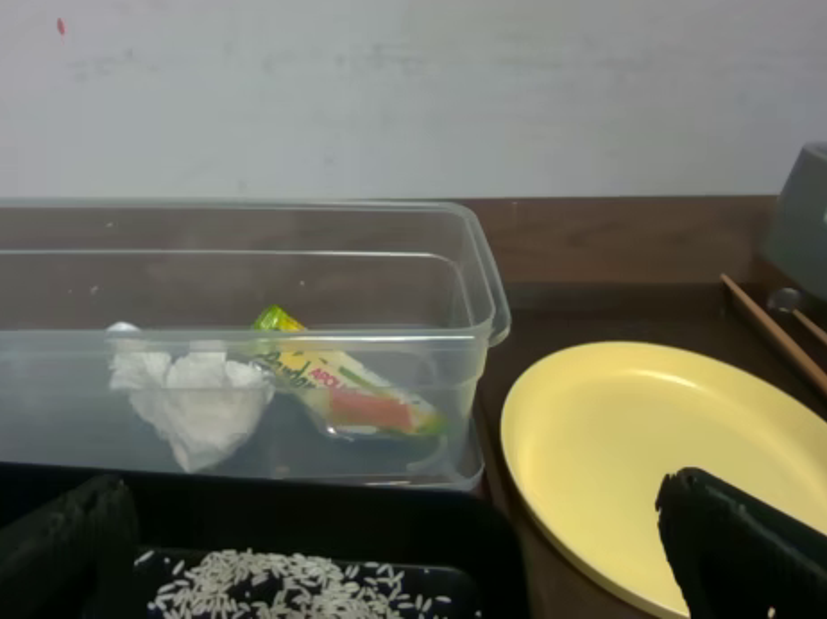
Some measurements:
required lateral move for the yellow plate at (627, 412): right
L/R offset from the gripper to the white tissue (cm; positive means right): -8.5
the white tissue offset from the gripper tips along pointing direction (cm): 14.1
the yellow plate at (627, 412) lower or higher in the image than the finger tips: higher
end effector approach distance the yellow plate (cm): 21.0
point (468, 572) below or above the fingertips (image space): below
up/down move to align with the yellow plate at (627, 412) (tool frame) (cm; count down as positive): 14.1
